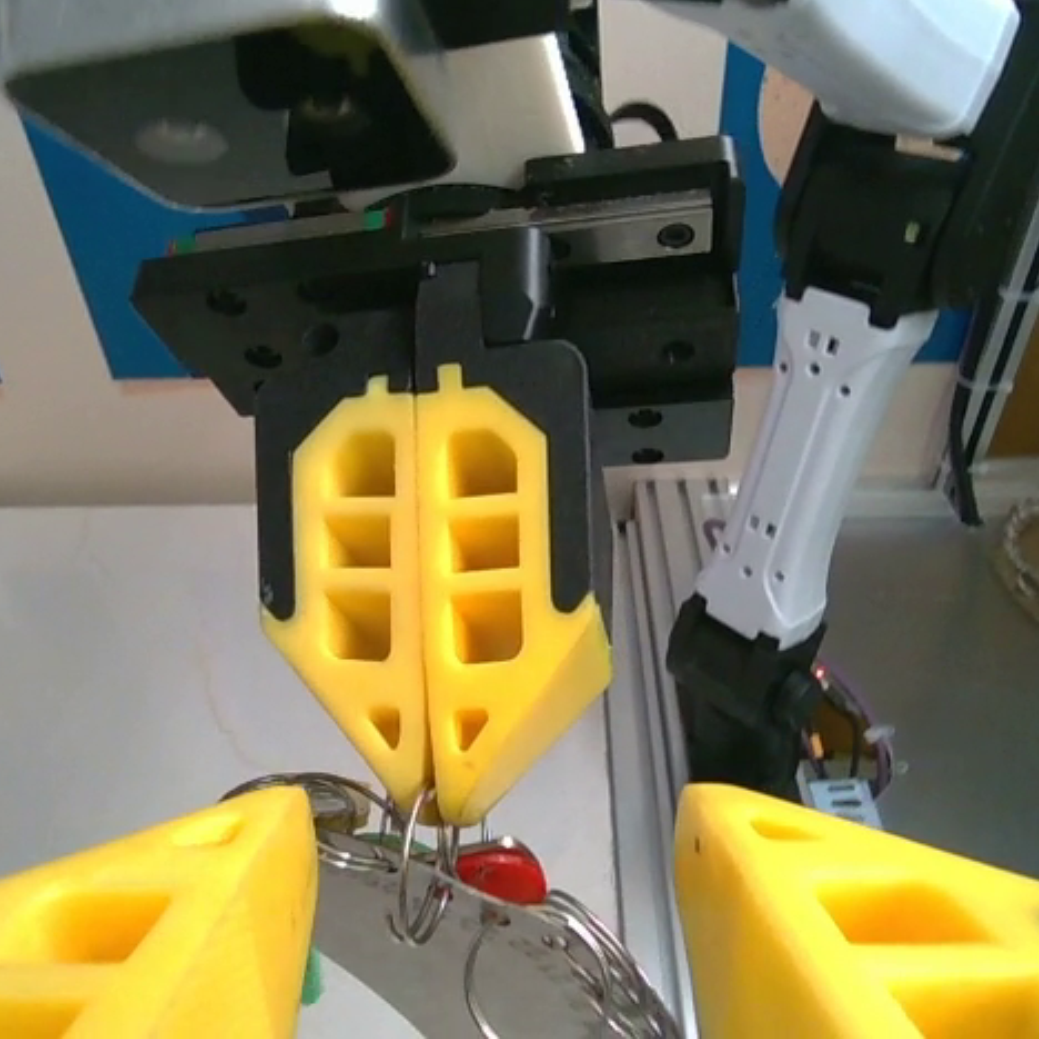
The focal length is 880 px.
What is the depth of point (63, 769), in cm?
63.6
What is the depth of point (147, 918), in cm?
7.3
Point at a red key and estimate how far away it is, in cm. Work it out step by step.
Location: (502, 871)
Opposite edges: (458, 874), (545, 874)
Apparent span = 545 - 458 = 87 px
Physical span ≈ 1.3 cm
Depth = focal length × physical span / apparent span = 880 × 1.3 / 87 = 13.1 cm
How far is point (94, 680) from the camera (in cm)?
70.2
